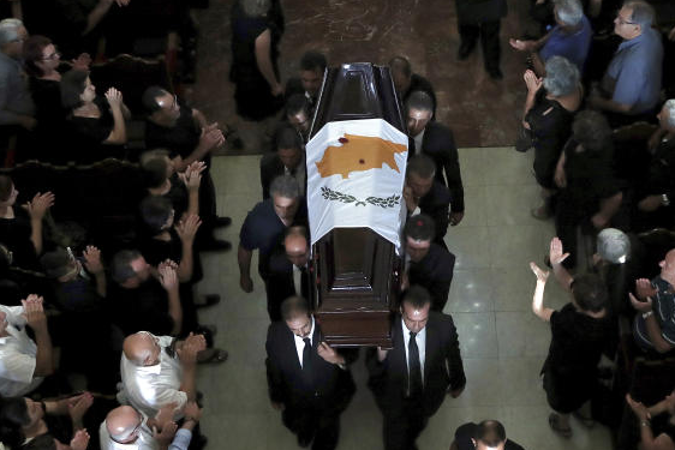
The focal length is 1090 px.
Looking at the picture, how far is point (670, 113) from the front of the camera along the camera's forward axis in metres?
6.41

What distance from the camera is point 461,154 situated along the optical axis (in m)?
8.22

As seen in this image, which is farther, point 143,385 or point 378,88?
point 378,88

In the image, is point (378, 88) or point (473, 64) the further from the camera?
point (473, 64)

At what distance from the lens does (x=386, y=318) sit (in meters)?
6.11

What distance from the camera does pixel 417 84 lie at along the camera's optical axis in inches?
278

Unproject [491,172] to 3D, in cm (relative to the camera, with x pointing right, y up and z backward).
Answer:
(115, 39, -810)

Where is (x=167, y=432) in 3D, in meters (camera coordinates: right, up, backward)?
(-0.88, -1.07, -5.58)

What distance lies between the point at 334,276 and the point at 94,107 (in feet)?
6.44

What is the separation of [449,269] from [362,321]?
62cm

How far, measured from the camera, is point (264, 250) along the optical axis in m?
6.54

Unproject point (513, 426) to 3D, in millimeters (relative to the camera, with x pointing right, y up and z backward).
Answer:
(1117, -1280, -6840)

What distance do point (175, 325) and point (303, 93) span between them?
5.62 ft

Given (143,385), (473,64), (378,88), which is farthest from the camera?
(473,64)

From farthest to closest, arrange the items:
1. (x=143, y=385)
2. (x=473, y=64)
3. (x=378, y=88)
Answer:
(x=473, y=64), (x=378, y=88), (x=143, y=385)

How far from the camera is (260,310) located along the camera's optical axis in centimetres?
744

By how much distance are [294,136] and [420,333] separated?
5.15 feet

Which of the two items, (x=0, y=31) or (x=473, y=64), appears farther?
(x=473, y=64)

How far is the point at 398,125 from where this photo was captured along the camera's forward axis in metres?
6.81

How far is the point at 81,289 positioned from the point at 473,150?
3376 millimetres

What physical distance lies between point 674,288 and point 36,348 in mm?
3576

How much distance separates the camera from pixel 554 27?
794 centimetres

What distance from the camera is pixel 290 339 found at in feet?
19.2
